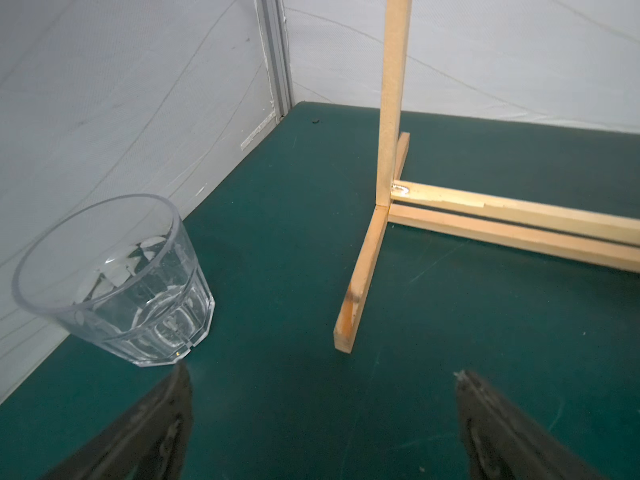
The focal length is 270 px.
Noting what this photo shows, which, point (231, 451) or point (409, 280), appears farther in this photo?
point (409, 280)

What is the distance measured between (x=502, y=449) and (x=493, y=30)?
1.439 feet

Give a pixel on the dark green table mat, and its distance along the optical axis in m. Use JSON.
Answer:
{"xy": [485, 353], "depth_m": 0.182}

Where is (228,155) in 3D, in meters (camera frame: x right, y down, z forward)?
(-0.141, -0.123, 0.415)

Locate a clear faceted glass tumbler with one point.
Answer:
(119, 282)

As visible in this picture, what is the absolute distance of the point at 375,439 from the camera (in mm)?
158

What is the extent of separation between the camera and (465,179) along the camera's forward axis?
0.30 m

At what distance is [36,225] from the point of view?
235mm

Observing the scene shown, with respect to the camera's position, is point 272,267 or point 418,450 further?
point 272,267

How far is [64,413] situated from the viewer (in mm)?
181

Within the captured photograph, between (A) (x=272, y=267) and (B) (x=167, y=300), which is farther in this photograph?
(A) (x=272, y=267)

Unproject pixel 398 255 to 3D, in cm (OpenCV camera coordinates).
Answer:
(7.0, 1.3, 24.0)

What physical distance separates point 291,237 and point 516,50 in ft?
1.23

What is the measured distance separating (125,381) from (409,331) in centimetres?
20.2

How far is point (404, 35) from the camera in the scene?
14.3 cm

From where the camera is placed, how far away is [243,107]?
0.42m

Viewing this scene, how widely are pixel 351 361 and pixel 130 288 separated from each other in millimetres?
142

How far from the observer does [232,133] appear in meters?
0.41

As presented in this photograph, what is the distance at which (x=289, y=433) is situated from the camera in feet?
0.54
